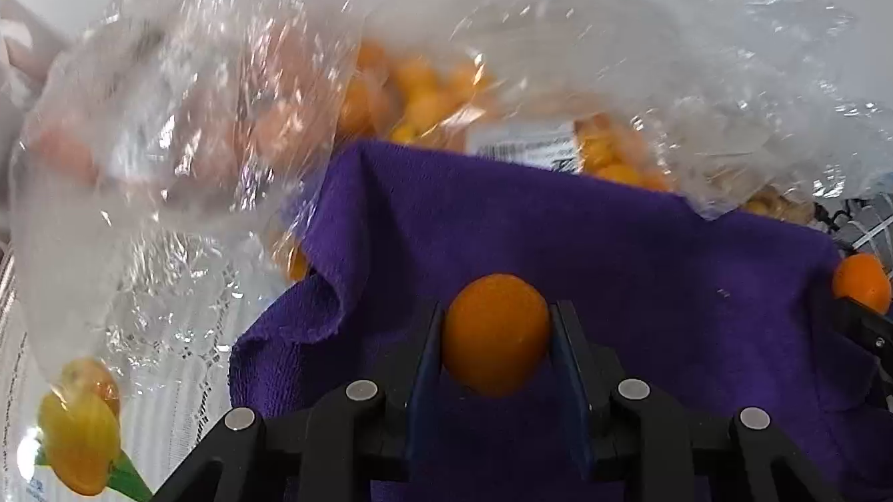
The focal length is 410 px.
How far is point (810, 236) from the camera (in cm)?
22.2
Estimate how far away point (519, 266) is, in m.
0.189
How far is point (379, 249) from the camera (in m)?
0.168
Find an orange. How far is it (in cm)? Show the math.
Location: (496, 327)
Edge pixels: (465, 385), (525, 282)
Apparent size = √((525 - 465)² + (385 - 282)²) = 119 px
Actual size ≈ 3.3 cm
Distance = focal length · actual size / apparent size = 410 · 3.3 / 119 = 11.4 cm
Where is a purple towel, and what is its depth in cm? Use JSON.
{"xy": [711, 312], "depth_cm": 20.1}
